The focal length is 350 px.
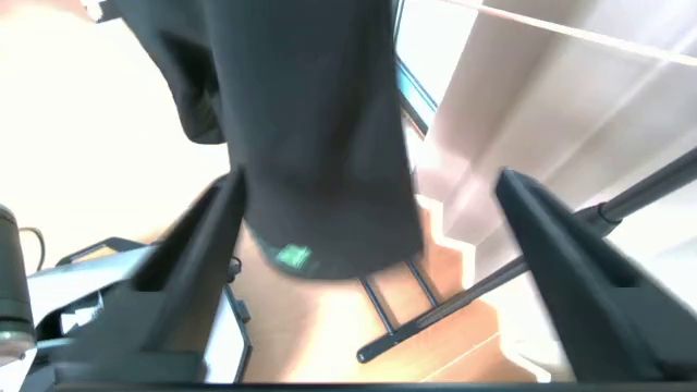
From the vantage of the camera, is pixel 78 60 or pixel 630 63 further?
pixel 78 60

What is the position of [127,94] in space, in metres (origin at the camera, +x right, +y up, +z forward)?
(-0.857, 0.401, 1.369)

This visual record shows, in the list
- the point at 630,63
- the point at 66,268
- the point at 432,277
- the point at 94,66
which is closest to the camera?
the point at 630,63

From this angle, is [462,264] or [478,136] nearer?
[478,136]

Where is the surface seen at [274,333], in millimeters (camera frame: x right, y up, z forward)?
(-204, -403, 1018)

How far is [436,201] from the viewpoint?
1.18 m

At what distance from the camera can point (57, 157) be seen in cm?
123.9

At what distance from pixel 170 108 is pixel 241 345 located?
1.01 metres

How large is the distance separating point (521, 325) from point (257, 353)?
0.75m

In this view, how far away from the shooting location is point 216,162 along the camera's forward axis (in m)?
1.26

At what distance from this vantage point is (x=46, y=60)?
1419 millimetres

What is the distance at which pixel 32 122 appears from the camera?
1.29m

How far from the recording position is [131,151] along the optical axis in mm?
1262

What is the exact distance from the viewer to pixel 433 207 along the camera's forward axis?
3.928 ft

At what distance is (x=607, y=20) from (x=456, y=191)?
62.2cm

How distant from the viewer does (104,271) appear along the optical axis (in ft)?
2.81

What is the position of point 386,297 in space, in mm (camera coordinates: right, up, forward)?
(125, -310, 1063)

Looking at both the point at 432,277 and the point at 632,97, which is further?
the point at 432,277

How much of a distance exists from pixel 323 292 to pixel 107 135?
0.99m

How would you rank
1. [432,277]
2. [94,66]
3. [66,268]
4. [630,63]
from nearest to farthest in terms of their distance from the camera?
1. [630,63]
2. [66,268]
3. [432,277]
4. [94,66]

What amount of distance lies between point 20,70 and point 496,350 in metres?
2.03

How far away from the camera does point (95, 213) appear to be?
1.16 metres

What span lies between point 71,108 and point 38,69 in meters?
0.27
